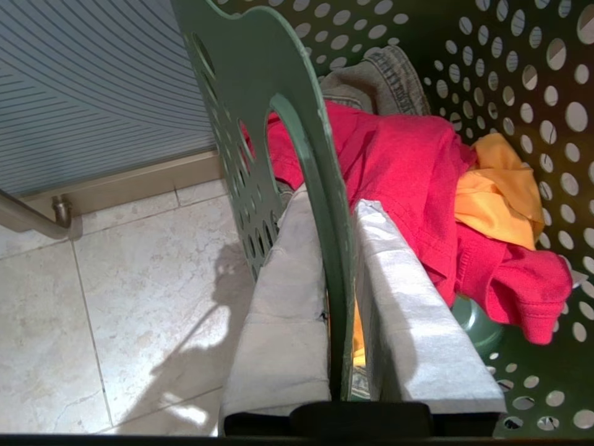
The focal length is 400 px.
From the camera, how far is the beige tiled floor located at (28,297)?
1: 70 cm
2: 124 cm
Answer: 1
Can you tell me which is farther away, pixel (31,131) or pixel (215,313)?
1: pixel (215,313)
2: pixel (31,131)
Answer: 1
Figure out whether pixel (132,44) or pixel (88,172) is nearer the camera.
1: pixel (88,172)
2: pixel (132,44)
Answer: 2
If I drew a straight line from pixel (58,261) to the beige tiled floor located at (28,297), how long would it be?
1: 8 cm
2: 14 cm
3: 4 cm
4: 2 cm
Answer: 1
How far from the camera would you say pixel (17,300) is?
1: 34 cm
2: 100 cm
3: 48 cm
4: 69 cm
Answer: 4
